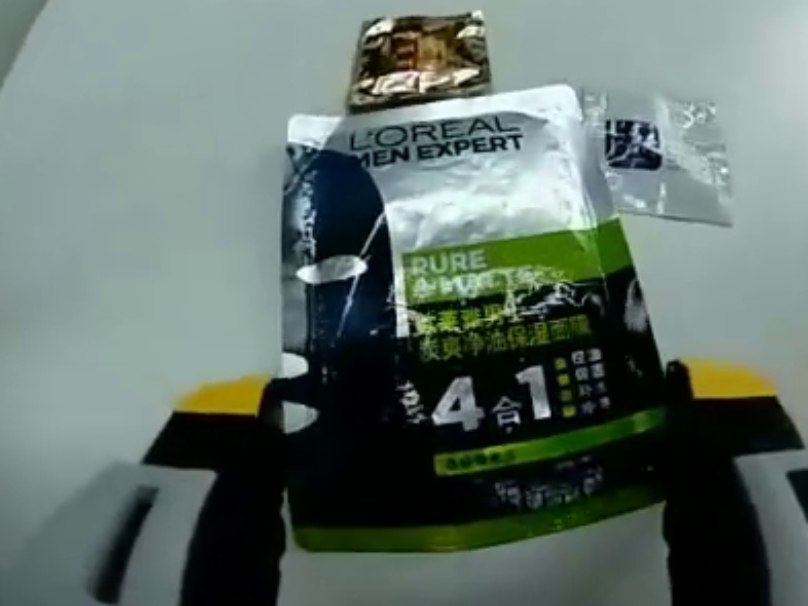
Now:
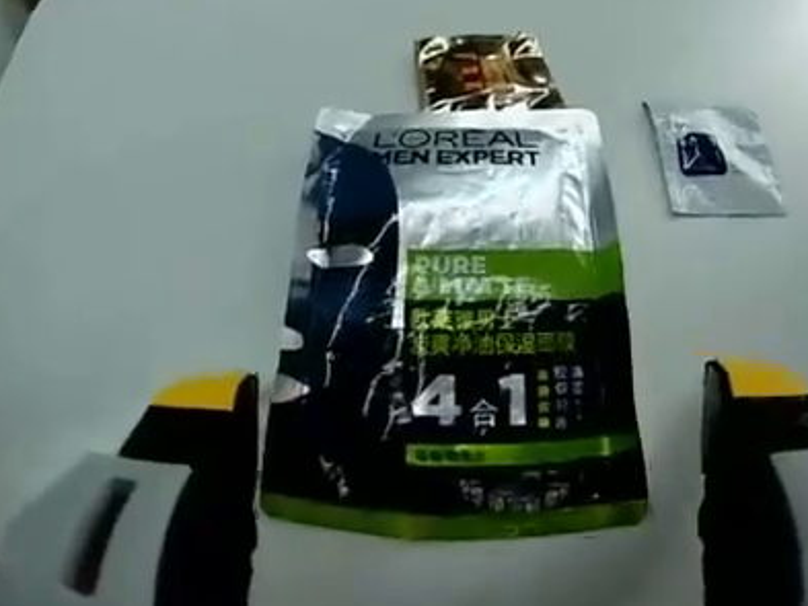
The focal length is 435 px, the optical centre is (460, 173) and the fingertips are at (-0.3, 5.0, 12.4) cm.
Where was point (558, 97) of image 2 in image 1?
[487, 75]
